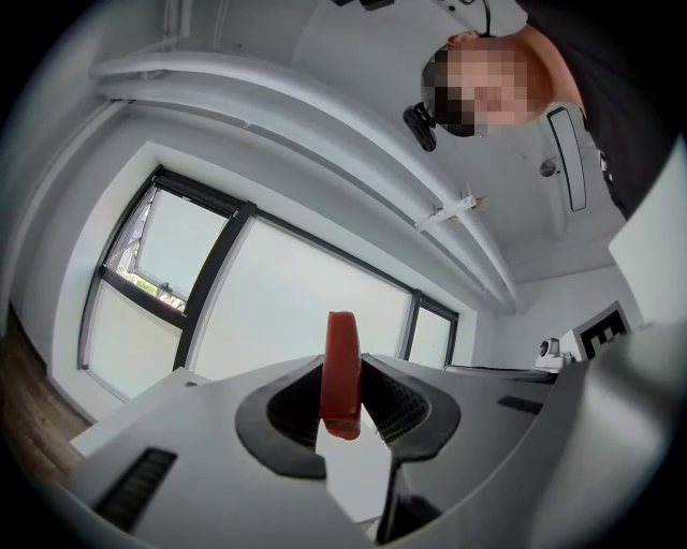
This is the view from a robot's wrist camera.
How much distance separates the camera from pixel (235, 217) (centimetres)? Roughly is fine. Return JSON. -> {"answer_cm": 90}
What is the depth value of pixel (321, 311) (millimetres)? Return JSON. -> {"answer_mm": 1178}
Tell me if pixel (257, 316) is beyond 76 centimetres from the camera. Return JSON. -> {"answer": true}
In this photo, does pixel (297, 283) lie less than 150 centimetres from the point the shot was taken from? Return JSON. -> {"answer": true}
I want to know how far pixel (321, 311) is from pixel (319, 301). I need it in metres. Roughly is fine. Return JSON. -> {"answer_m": 0.07}
